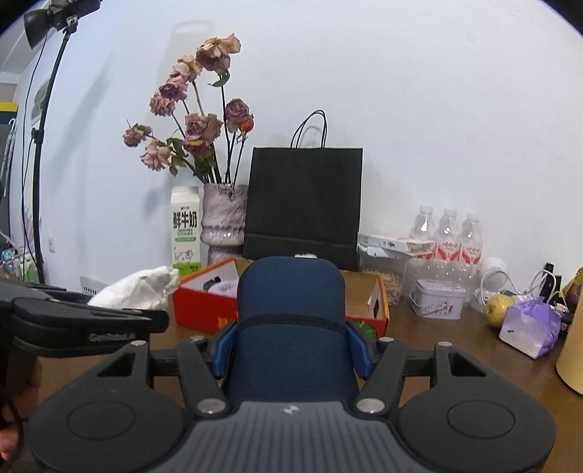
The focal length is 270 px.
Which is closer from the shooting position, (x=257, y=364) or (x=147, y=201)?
(x=257, y=364)

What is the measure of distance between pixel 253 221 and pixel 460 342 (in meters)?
0.497

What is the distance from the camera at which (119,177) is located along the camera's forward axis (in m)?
0.846

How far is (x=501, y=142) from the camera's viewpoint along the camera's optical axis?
0.492 m

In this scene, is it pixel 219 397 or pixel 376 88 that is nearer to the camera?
pixel 219 397

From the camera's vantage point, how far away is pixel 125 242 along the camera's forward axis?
89.1 cm

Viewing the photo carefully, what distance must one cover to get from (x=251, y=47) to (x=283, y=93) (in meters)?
0.215

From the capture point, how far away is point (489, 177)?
1.723 feet

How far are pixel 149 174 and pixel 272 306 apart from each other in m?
0.887

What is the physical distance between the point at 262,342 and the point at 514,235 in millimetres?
731

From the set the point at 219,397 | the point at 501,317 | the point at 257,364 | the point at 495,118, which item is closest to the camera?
the point at 219,397

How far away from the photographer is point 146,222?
84.3 cm

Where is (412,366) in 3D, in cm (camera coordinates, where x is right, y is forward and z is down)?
(4.3, 8.7, 3.8)

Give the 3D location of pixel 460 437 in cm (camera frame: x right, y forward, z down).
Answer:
(3.5, 3.9, 3.6)

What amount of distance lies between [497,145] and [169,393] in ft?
2.740

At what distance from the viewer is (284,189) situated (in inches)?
22.54

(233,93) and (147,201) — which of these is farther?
(147,201)

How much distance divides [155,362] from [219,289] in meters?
0.389

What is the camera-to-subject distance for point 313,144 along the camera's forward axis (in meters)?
0.641

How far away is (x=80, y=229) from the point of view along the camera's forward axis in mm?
972

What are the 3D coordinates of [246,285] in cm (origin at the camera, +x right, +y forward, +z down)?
(-2.6, 15.0, 1.3)

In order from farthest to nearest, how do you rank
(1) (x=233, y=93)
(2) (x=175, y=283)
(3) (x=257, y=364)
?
1. (1) (x=233, y=93)
2. (2) (x=175, y=283)
3. (3) (x=257, y=364)

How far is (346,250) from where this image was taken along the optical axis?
55.1 centimetres
